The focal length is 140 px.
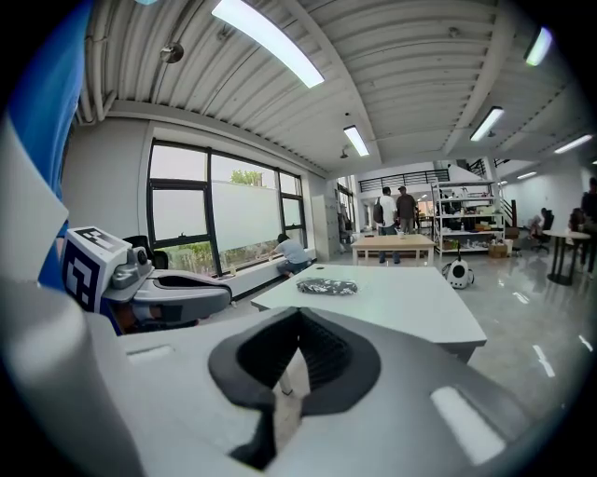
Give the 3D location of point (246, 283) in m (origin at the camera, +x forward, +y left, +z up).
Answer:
(2.335, 0.938, -0.808)

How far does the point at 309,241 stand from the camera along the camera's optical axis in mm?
4256

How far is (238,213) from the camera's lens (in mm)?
2587

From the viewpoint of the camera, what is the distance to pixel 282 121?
207.3 cm

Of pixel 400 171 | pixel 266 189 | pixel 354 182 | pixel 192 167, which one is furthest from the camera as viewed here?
pixel 354 182

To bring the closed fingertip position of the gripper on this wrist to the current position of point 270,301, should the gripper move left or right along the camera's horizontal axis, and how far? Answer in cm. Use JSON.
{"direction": "left", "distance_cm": 12.3}

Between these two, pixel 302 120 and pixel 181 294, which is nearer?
pixel 181 294

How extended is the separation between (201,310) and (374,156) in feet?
15.57

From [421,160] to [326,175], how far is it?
10.228 ft

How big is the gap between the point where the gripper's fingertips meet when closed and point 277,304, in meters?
0.50

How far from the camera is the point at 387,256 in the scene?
3250 millimetres

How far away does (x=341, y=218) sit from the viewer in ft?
16.74

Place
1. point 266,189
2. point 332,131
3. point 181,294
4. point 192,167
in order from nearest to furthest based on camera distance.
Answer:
point 181,294 < point 192,167 < point 332,131 < point 266,189

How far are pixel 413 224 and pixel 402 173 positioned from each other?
2.12m

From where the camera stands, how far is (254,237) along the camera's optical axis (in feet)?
9.44

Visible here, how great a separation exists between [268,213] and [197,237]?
163.4cm

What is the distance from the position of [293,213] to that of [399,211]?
9.569ft

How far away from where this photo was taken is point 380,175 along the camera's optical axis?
14.685 feet

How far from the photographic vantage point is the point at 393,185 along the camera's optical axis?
429.6 centimetres

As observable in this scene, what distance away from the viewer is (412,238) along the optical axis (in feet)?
5.31

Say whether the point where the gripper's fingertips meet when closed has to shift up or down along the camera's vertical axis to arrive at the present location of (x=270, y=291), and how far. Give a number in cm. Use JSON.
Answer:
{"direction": "down", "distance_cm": 21.5}

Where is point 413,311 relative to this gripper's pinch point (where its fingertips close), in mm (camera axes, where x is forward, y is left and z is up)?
(249, -383, -190)

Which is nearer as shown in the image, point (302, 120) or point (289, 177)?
point (302, 120)

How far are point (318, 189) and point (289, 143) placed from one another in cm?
192.1

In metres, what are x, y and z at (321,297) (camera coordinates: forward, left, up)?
(0.564, -0.091, -0.252)

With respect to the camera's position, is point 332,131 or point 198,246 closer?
point 198,246

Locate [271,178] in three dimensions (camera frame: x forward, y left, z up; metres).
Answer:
(3.339, 0.700, 1.507)
